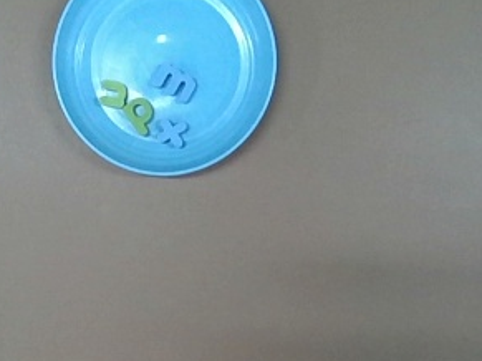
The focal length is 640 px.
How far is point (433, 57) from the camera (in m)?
0.586
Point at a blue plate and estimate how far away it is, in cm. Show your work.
Location: (164, 58)
Edge pixels: (52, 61), (277, 61)
Apparent size = 277 − 52 = 225 px
Actual size ≈ 20.0 cm
Distance from the camera = focal length × actual size ÷ apparent size = 640 × 20.0 ÷ 225 = 56.9 cm
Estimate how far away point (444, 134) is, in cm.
59.4
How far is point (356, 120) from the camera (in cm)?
59.4
